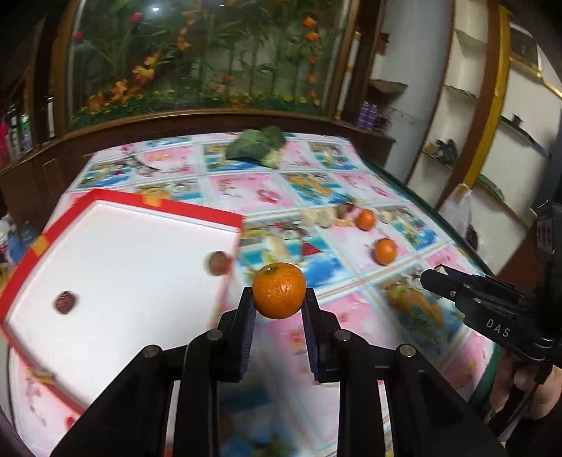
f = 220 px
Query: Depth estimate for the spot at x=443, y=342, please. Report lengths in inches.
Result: roughly 6.9 inches
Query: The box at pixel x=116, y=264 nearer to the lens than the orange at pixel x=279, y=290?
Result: no
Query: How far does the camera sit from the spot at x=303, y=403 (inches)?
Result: roughly 5.1 inches
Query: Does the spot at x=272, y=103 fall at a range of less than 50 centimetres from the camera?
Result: no
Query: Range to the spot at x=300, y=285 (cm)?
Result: roughly 10.7 centimetres
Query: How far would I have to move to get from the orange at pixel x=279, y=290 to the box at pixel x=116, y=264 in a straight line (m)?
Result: roughly 0.190 metres
